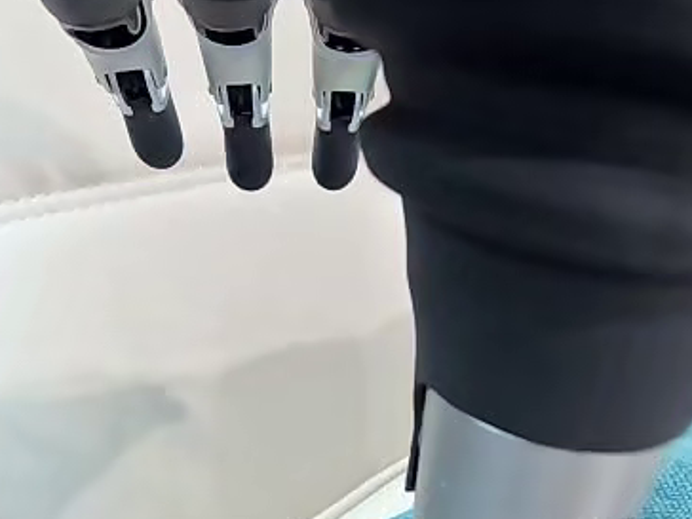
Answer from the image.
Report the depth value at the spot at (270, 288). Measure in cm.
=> 29.0 cm
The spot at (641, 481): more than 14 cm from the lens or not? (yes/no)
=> No
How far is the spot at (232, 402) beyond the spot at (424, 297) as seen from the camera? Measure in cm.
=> 20.2 cm
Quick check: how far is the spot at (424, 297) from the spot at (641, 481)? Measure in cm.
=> 3.1 cm
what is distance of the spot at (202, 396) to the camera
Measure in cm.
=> 26.2 cm
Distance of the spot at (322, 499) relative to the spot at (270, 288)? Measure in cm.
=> 10.2 cm
